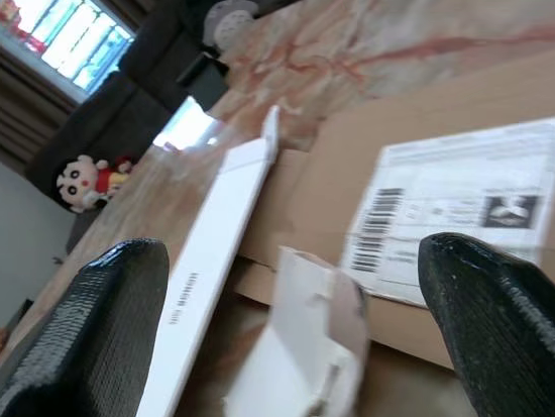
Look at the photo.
hey which is further back, the small white torn scrap at (307, 361) or pixel (144, 369) Answer: small white torn scrap at (307, 361)
What's the distance to pixel (298, 363) from the camera position, in centimeters? Digits only. Answer: 18.6
Which is closer: pixel (542, 37), pixel (536, 139)? Answer: pixel (536, 139)
Estimate the distance between the camera and pixel (362, 122). Measure in centimeters. Digits only. Answer: 28.9
What distance is pixel (517, 342) from the camera at, in centimeters? Digits only. Answer: 6.5
what's the real distance the small white torn scrap at (307, 361) to pixel (536, 139)
Measure in centimeters. Digits only. Answer: 13.8
how far away is pixel (278, 179) from the camera in this shot
Measure in centimeters. Digits only. Answer: 33.9
